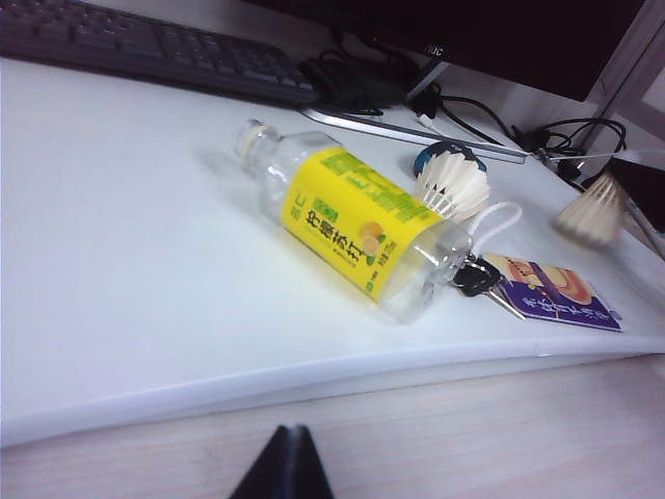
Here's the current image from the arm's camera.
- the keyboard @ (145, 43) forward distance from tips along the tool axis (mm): 385
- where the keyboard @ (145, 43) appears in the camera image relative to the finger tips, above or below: above
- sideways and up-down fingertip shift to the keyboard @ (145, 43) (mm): left by 166 / up by 37
